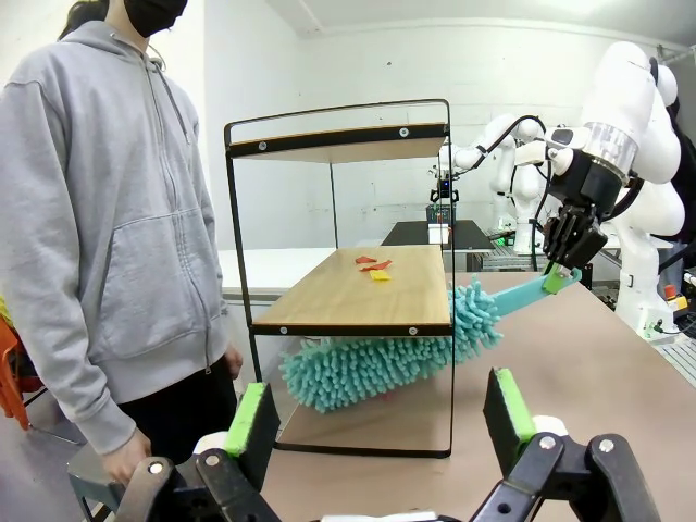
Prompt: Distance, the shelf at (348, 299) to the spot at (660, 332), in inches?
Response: 35.5 inches

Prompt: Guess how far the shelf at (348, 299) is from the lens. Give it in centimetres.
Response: 43.4 centimetres

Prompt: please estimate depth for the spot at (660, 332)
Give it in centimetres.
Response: 79.3 centimetres

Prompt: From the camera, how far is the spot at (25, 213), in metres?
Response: 0.323 metres

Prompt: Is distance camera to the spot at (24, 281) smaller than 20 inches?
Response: Yes

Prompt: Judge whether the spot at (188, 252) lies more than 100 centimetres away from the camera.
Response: No

